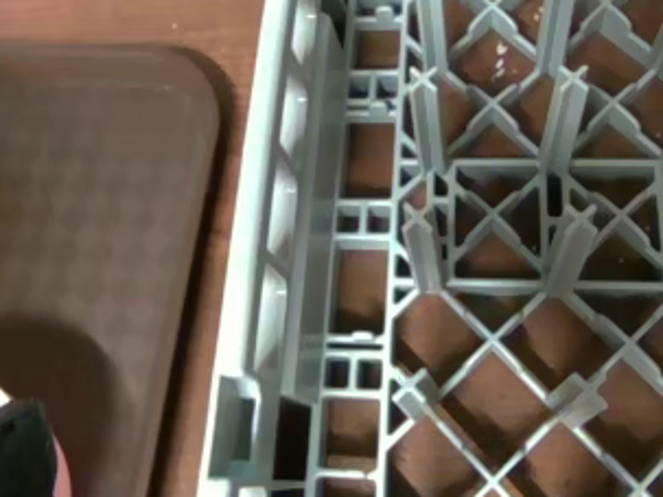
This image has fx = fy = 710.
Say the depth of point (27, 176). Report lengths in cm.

37.3 centimeters

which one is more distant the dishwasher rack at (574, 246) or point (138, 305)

Point (138, 305)

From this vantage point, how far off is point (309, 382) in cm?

28.1 centimeters

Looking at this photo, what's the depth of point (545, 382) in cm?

28.9 centimeters

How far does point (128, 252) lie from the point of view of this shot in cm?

34.9 centimeters

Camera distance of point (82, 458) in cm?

32.3 centimeters

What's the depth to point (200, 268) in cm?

34.0 centimeters

